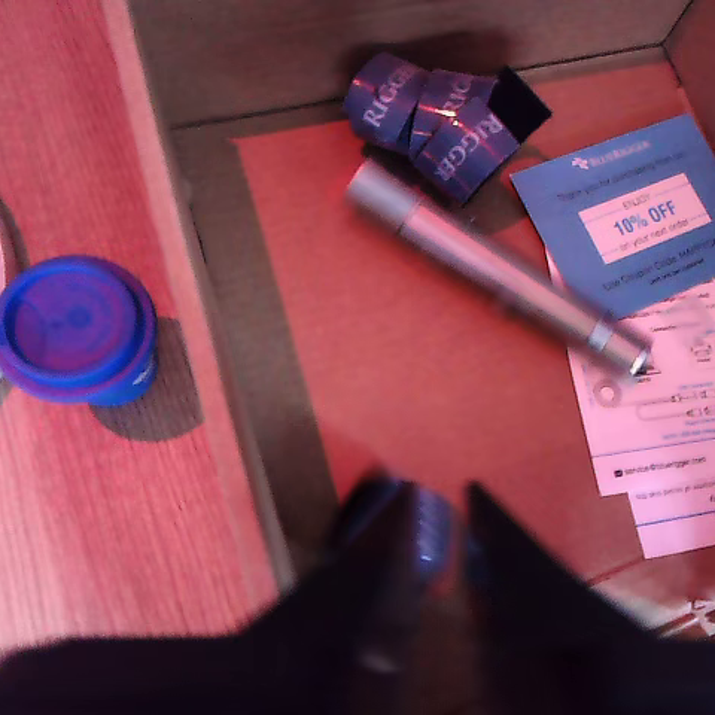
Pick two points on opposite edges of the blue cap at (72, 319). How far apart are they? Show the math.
Actual span ≈ 3.6 cm
Endpoints: (70, 401), (75, 257)
Span in the image = sqrt((75 - 70)^2 + (401 - 257)^2) = 144 px
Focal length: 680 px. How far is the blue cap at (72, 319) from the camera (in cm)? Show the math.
Distance = focal length * actual span / span in the image = 680 * 3.6 / 144 = 17.0 cm
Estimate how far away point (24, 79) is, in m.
0.226
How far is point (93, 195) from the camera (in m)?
0.219
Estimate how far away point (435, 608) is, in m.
0.204
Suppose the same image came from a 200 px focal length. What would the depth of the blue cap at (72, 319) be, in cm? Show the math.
Distance = focal length * actual span / span in the image = 200 * 3.6 / 144 = 5.0 cm
